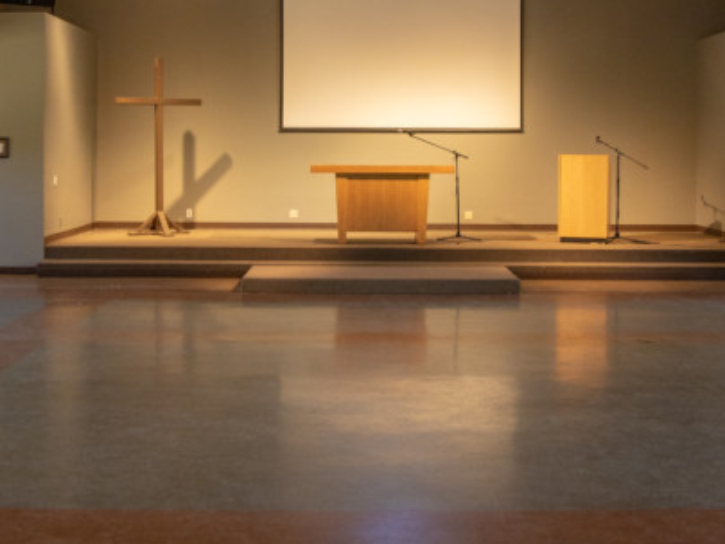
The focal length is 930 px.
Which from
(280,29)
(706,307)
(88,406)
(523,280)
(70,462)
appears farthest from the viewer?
(280,29)

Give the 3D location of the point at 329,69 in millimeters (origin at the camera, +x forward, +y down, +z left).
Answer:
(12176, -2700, 442)

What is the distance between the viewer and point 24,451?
451cm

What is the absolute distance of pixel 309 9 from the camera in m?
12.1

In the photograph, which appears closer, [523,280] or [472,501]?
[472,501]

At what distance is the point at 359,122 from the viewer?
12249 mm

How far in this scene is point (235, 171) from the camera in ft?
40.6

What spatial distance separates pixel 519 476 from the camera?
4162 mm

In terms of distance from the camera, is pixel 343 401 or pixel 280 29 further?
pixel 280 29

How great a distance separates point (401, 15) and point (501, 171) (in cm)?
247

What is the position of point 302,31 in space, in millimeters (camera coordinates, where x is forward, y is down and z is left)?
(12142, -3203, 802)

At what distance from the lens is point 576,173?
1089 centimetres

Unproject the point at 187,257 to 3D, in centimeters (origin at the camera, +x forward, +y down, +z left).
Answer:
(1060, -18, 198)

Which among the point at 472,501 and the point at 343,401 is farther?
the point at 343,401

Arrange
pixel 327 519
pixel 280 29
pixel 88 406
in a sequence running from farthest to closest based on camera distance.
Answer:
pixel 280 29 → pixel 88 406 → pixel 327 519

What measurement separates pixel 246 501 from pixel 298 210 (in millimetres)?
8775

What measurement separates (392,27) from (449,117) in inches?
55.7

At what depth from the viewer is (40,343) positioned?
273 inches

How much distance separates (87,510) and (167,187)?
8.98 meters

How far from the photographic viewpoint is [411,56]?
39.8 feet

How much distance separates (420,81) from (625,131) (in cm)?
285

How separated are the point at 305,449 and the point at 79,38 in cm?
867

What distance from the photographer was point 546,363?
631 cm
